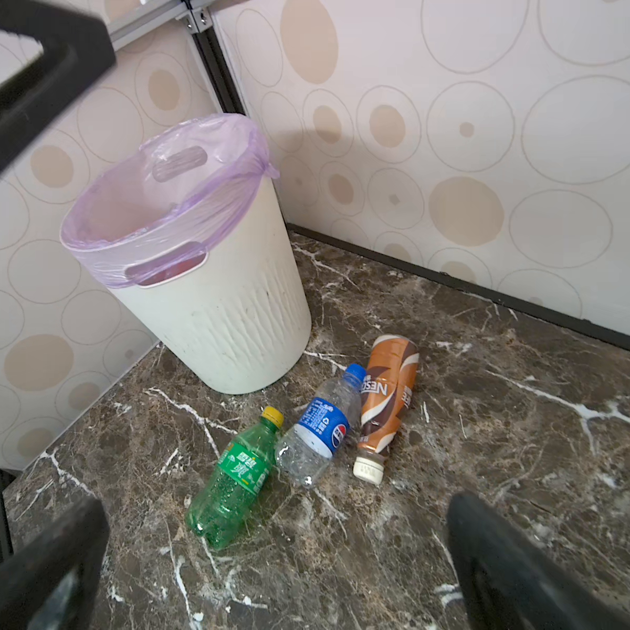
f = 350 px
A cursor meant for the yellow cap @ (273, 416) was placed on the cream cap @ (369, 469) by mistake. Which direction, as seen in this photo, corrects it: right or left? left
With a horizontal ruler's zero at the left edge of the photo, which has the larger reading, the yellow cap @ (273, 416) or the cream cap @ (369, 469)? the cream cap
